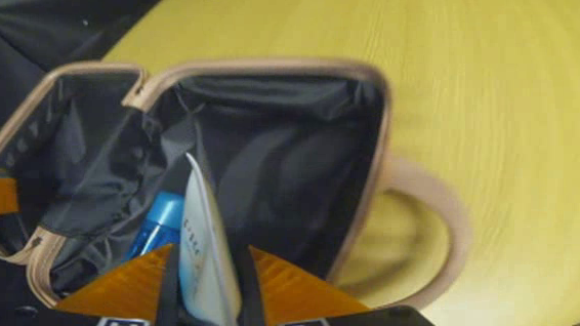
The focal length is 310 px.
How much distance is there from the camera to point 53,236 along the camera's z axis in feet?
0.679

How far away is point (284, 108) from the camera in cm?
27.2

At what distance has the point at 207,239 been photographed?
113mm

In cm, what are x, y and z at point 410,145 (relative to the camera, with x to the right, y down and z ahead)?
(11.1, -1.6, 26.2)

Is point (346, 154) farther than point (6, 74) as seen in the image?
No

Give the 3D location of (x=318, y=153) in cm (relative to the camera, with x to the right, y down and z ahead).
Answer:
(2.4, -0.9, 25.7)

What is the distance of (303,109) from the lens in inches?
10.46

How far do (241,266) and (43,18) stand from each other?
2.450 feet

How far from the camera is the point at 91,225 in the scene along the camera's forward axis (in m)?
0.234

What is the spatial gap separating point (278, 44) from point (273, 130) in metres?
0.165

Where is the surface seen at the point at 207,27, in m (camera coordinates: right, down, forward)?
(-0.118, -0.241, 0.430)

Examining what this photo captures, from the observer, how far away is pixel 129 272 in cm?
10.4

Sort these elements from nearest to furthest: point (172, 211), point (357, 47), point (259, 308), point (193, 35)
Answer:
point (259, 308) < point (172, 211) < point (357, 47) < point (193, 35)

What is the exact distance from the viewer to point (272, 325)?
0.080m

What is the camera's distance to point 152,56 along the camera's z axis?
0.426m

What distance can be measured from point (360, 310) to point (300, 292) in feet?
0.081

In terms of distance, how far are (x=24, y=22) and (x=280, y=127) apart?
67.4 centimetres

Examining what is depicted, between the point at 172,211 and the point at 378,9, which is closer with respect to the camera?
the point at 172,211

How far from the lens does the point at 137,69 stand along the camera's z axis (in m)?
0.268

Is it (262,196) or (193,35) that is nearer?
(262,196)

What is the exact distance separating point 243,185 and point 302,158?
0.055 meters

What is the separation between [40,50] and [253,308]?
0.818 m

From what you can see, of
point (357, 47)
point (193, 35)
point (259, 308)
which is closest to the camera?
point (259, 308)
